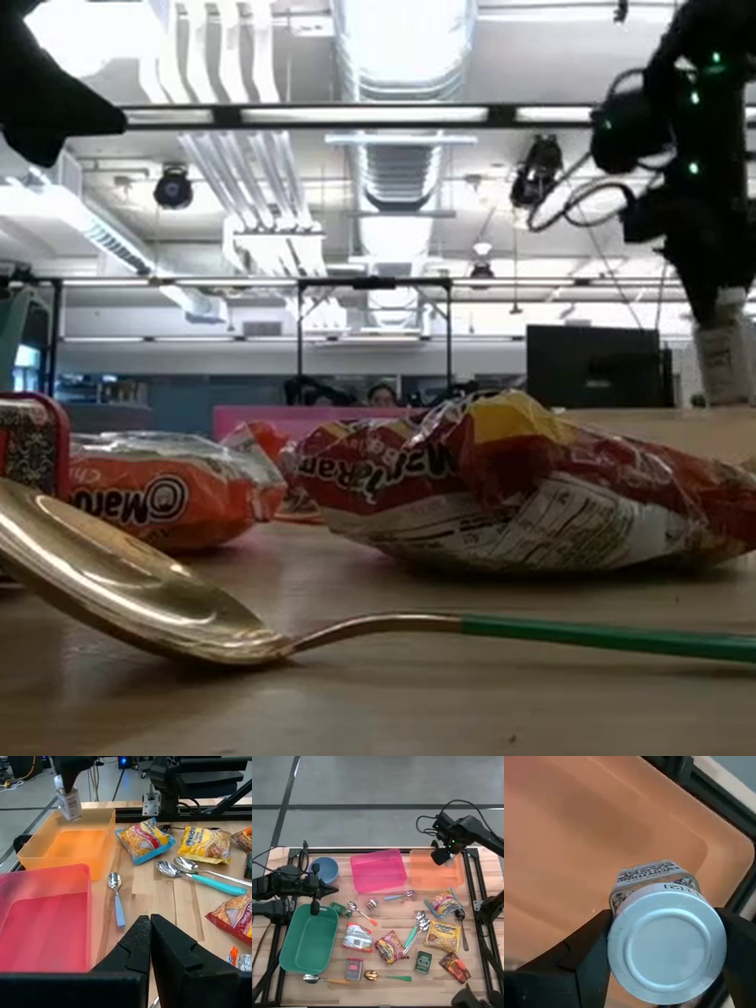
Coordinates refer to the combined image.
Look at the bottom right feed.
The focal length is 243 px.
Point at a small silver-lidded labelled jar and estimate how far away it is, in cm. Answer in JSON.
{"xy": [664, 937], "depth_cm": 8.7}
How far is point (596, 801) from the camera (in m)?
0.246
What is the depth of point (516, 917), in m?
0.252
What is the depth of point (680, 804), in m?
0.261
